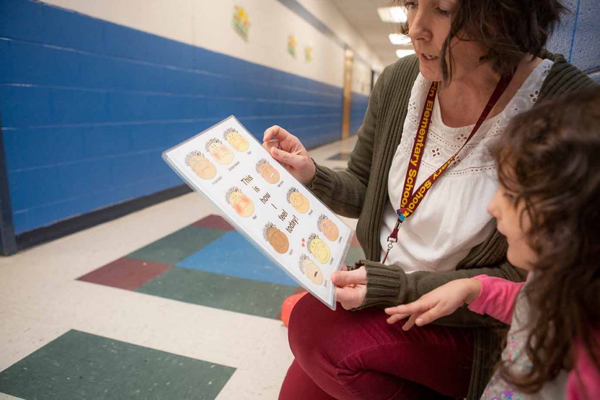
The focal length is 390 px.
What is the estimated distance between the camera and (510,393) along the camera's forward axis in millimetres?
560

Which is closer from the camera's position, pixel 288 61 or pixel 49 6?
pixel 49 6

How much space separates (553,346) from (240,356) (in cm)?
93

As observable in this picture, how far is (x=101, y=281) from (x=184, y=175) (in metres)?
1.26

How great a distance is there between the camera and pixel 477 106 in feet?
2.71

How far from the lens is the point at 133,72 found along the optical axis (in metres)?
2.49

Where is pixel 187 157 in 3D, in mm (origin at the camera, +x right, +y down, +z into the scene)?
(-188, -70, 655)

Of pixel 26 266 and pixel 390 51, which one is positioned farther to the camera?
pixel 390 51

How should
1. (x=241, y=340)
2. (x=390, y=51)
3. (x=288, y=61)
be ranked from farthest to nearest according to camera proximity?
1. (x=390, y=51)
2. (x=288, y=61)
3. (x=241, y=340)

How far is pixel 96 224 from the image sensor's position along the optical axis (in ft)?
7.59

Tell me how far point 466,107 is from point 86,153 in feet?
6.79

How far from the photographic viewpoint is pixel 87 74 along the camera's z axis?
215cm

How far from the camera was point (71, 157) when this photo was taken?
2.11m

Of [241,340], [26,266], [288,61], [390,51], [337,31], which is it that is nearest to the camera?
[241,340]

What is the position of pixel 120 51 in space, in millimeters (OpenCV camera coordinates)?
(-1078, -897, 2367)

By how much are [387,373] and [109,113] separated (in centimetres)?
221

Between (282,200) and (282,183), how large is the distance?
0.05 metres

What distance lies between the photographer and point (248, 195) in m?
0.69

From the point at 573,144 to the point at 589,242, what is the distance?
115 mm

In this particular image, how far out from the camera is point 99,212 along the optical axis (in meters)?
2.32

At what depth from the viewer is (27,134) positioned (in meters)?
1.87

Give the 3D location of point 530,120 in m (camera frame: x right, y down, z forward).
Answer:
(0.30, -0.10, 0.52)

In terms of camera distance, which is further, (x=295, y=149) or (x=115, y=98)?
(x=115, y=98)
